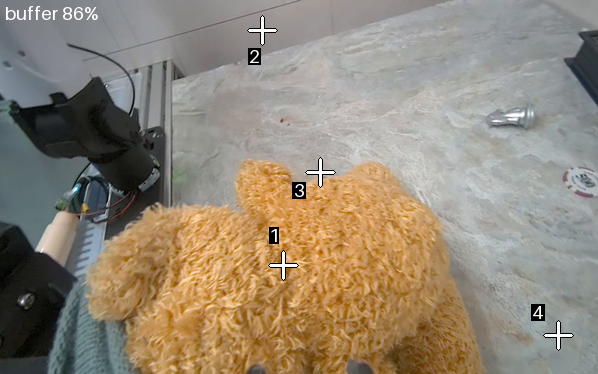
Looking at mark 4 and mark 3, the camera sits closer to mark 4.
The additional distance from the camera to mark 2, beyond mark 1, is 50.2 cm.
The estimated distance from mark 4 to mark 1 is 27.4 cm.
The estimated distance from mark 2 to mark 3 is 39.0 cm.
